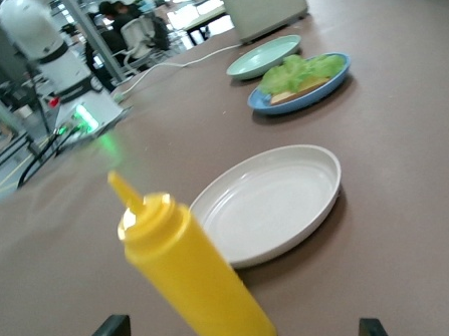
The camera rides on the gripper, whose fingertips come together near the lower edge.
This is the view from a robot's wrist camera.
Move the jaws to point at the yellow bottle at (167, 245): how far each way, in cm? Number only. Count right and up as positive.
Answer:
(-5.0, 1.8)
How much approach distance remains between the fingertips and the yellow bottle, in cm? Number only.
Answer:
6.2
